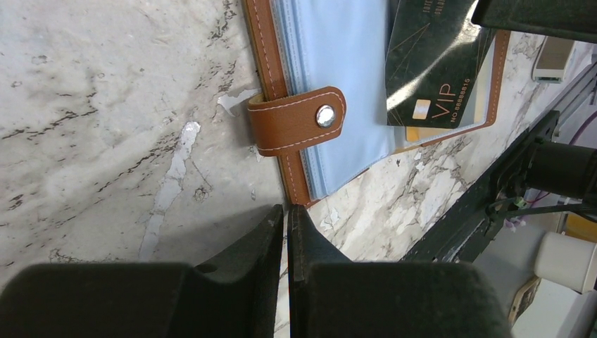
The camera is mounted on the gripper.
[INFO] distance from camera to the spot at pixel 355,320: 0.030 m
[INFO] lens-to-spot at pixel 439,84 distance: 0.163 m
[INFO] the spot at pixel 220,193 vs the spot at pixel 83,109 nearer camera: the spot at pixel 83,109
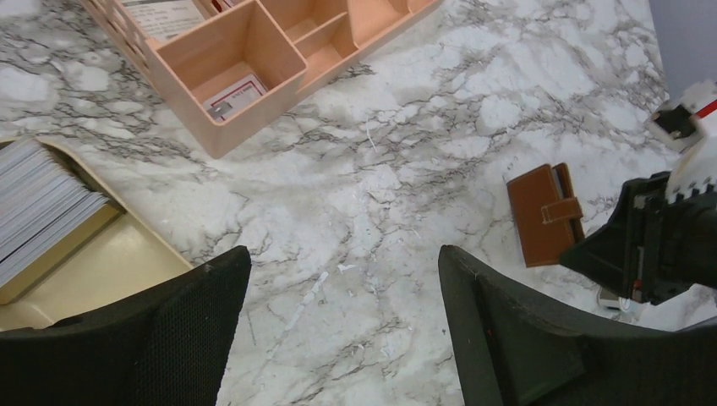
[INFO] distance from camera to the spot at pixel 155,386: 0.080 m
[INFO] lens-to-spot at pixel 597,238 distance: 0.329 m
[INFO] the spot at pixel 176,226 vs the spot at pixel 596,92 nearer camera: the spot at pixel 176,226
